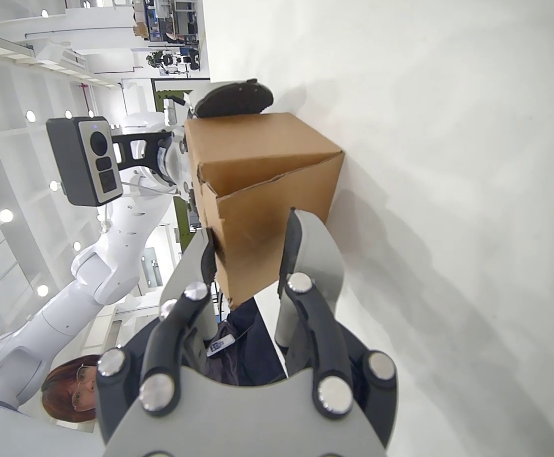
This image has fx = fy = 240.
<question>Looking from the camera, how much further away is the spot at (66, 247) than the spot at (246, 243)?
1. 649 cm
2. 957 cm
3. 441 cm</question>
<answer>3.</answer>
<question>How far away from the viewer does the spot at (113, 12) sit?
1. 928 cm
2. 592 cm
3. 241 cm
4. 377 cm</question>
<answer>4.</answer>
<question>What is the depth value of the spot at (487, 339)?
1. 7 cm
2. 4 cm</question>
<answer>1.</answer>
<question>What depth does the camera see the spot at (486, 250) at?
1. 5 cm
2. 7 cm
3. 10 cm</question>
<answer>2.</answer>
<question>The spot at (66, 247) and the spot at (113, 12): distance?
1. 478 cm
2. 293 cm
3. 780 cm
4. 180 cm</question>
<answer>1.</answer>
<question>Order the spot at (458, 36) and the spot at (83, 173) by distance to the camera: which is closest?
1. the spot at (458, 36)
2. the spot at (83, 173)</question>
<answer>1.</answer>
